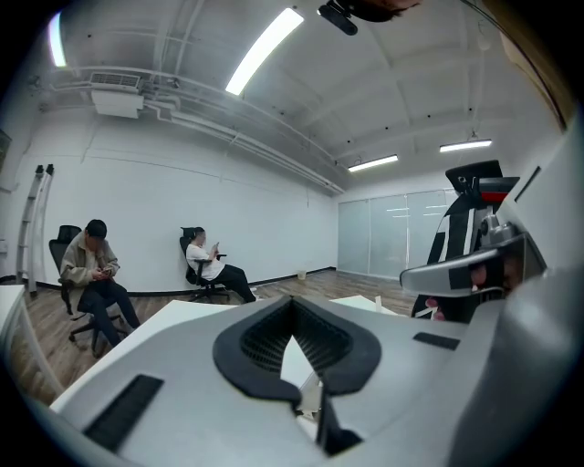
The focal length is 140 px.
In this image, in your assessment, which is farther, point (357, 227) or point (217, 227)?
point (357, 227)

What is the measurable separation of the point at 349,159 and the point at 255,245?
3686 millimetres

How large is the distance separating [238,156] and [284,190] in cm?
129.1

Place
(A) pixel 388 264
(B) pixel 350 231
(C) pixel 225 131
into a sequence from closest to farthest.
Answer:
(C) pixel 225 131 < (A) pixel 388 264 < (B) pixel 350 231

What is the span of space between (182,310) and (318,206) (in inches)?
161.47

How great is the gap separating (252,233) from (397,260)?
12.239ft

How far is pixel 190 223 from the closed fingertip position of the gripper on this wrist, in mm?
2410

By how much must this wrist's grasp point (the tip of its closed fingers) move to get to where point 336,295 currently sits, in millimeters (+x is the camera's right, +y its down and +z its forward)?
(869, 1199, 2347)

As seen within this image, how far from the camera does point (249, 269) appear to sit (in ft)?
8.627

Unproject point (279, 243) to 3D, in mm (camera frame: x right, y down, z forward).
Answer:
(-260, 266, 3142)

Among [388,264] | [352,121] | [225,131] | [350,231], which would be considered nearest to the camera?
[225,131]

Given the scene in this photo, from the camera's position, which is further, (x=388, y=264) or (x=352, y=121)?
(x=388, y=264)

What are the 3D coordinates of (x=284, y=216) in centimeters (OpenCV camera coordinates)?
(-16.0, -35.5, 324.3)

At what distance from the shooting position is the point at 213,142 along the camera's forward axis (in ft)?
6.904

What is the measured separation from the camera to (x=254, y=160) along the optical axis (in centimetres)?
270.4

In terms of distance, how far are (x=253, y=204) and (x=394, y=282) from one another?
157.58 inches

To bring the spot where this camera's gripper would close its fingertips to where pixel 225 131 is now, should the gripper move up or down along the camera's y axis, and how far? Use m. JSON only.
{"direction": "up", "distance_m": 1.650}

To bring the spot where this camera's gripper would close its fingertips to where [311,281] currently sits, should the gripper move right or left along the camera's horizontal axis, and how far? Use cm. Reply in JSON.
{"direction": "right", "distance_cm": 50.6}

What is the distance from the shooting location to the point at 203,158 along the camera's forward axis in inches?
79.09

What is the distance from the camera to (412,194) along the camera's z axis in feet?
9.504

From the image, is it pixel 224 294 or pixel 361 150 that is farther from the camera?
pixel 361 150

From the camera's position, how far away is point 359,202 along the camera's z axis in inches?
158.53

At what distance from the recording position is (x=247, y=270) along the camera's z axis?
259.8 cm

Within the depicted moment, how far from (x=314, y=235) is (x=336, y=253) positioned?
49.74 inches

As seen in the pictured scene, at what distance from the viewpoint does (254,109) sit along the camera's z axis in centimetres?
193.9

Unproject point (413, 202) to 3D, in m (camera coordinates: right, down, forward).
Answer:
(3.233, -0.779, 2.881)

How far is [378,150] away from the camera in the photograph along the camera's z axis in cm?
319.4
